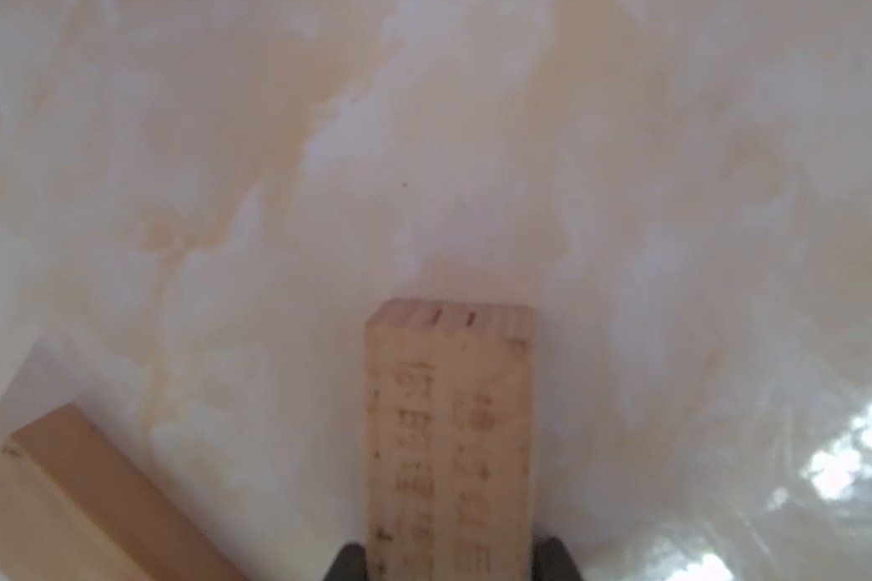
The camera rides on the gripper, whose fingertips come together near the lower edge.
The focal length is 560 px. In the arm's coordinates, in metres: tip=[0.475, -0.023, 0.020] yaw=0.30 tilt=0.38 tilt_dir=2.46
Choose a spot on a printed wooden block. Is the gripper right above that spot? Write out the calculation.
Printed wooden block: pixel (449, 413)
Where the gripper would land: (444, 576)
Gap right in the image ≈ 0.002 m
Gap up in the image ≈ 0.032 m
Image right, in the arm's axes = (cos(yaw), sin(yaw)) = (cos(0.30), sin(0.30)) = (0.955, 0.296)
Image up, in the arm's axes = (-sin(yaw), cos(yaw)) = (-0.296, 0.955)
Move = gap right * image right + gap up * image up = 0.002 * (0.955, 0.296) + 0.032 * (-0.296, 0.955) = (-0.008, 0.031) m
Target = tip + move = (0.475, -0.023) + (-0.008, 0.031) = (0.467, 0.008) m
Length of the move = sqrt((-0.008)^2 + 0.031^2) = 0.032 m
Lined up (within 0.02 m)? 0.032 >= 0.02, so no
